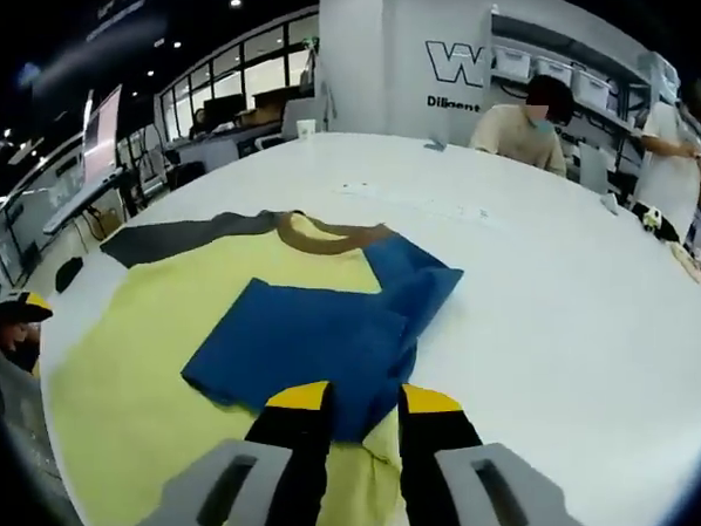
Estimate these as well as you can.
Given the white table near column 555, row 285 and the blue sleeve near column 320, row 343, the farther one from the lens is the white table.
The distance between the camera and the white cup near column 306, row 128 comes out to 31.0 in.
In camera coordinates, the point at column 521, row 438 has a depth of 3.8 in.
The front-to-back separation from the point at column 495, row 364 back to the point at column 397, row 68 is 69.8 in.
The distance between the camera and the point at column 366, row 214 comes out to 12.8 in.
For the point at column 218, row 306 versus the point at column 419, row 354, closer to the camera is the point at column 419, row 354.
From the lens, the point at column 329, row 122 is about 90.9 in away.
